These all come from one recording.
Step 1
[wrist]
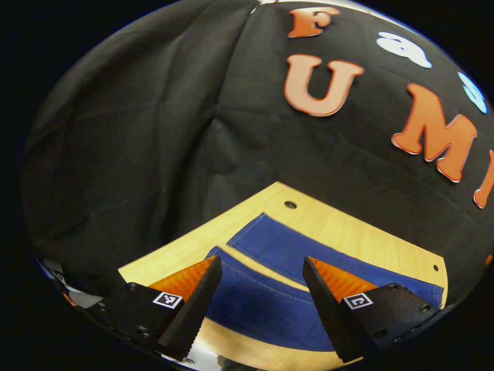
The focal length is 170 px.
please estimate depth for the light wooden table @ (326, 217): 63.4 centimetres.
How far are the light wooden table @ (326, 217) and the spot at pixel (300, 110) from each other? About 52.9 centimetres.
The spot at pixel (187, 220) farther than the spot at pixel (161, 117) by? I'd say 53.4 centimetres.
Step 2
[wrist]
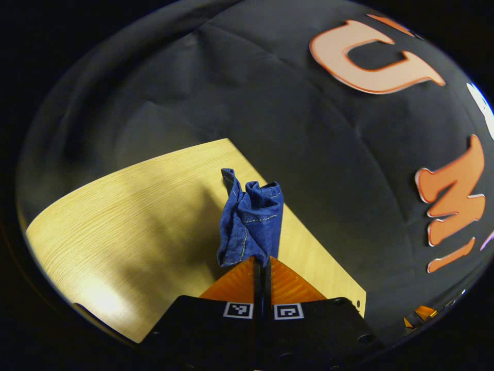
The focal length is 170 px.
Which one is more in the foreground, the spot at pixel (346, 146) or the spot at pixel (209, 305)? The spot at pixel (209, 305) is in front.
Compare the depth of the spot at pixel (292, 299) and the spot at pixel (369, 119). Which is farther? Farther: the spot at pixel (369, 119)
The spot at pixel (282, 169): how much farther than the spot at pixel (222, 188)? I'd say 10.6 centimetres.
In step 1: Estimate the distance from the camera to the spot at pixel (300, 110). Looks like 59.8 centimetres.
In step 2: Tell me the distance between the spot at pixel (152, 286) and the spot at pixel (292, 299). Close to 22.0 centimetres.
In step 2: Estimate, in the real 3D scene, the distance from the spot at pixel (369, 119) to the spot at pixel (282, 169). Approximately 32.3 centimetres.
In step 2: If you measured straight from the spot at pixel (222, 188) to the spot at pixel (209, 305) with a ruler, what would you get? 36.9 centimetres
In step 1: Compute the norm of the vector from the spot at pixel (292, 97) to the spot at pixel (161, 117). About 53.8 centimetres, straight-line.
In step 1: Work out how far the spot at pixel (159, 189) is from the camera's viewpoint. The depth is 71.2 centimetres.
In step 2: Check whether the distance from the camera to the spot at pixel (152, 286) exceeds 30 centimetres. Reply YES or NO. NO.
